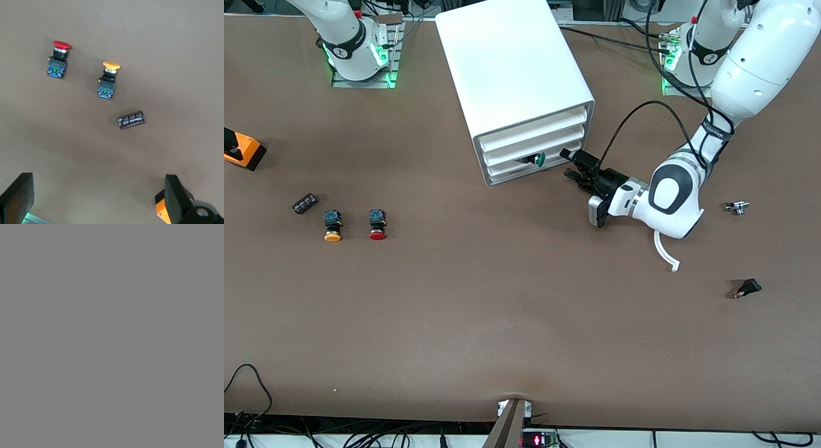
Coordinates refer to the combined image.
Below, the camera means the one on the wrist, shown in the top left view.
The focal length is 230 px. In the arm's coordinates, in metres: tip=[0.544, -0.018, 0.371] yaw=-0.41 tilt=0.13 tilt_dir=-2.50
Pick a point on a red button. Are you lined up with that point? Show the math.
Red button: at (58, 60)
Where the gripper would land: (120, 87)
Offset right in the image ≈ -0.135 m
Offset up in the image ≈ 0.065 m
Image right, in the arm's axes = (cos(yaw), sin(yaw)) = (cos(-0.41), sin(-0.41)) = (0.917, -0.399)
Image up, in the arm's axes = (-sin(yaw), cos(yaw)) = (0.399, 0.917)
Move = offset right × image right + offset up × image up = -0.135 × (0.917, -0.399) + 0.065 × (0.399, 0.917) = (-0.098, 0.113) m
Goal = tip + move = (0.544, -0.018) + (-0.098, 0.113) = (0.446, 0.095) m
Length of the move = √((-0.098)² + 0.113²) = 0.150 m
Lined up (within 0.02 m)? 0.150 ≥ 0.02, so no
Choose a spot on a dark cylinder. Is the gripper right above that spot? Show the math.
Dark cylinder: at (132, 120)
Where the gripper would land: (120, 87)
Offset right in the image ≈ 0.027 m
Offset up in the image ≈ -0.074 m
Image right, in the arm's axes = (cos(yaw), sin(yaw)) = (cos(-0.41), sin(-0.41)) = (0.917, -0.399)
Image up, in the arm's axes = (-sin(yaw), cos(yaw)) = (0.399, 0.917)
Move = offset right × image right + offset up × image up = 0.027 × (0.917, -0.399) + (-0.074) × (0.399, 0.917) = (-0.005, -0.079) m
Goal = tip + move = (0.544, -0.018) + (-0.005, -0.079) = (0.539, -0.097) m
Length of the move = √((-0.005)² + (-0.079)²) = 0.079 m
Lined up (within 0.02 m)? 0.079 ≥ 0.02, so no
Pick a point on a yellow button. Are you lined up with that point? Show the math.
Yellow button: at (108, 81)
Where the gripper would land: (120, 87)
Offset right in the image ≈ -0.025 m
Offset up in the image ≈ 0.018 m
Image right, in the arm's axes = (cos(yaw), sin(yaw)) = (cos(-0.41), sin(-0.41)) = (0.917, -0.399)
Image up, in the arm's axes = (-sin(yaw), cos(yaw)) = (0.399, 0.917)
Move = offset right × image right + offset up × image up = -0.025 × (0.917, -0.399) + 0.018 × (0.399, 0.917) = (-0.016, 0.026) m
Goal = tip + move = (0.544, -0.018) + (-0.016, 0.026) = (0.528, 0.008) m
Length of the move = √((-0.016)² + 0.026²) = 0.031 m
Lined up (within 0.02 m)? 0.031 ≥ 0.02, so no
